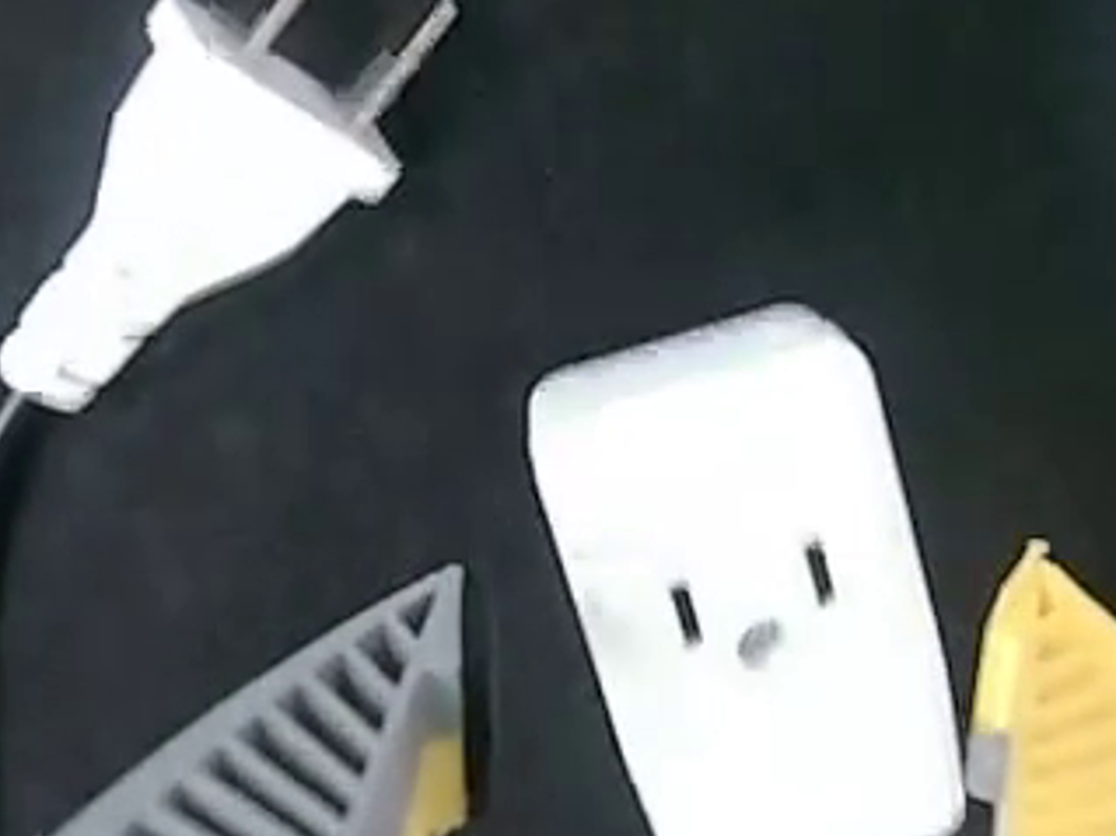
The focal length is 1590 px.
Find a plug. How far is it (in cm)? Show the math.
Position in the image: (715, 463)
Endpoints: (598, 684), (924, 589)
Size in pixels = √((924 − 598)² + (684 − 589)²) = 340 px
True size ≈ 2.9 cm
Distance from the camera = focal length × true size / size in pixels = 1590 × 2.9 / 340 = 13.6 cm
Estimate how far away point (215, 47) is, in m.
0.132
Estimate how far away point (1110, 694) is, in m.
0.105
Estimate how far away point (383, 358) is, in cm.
15.2
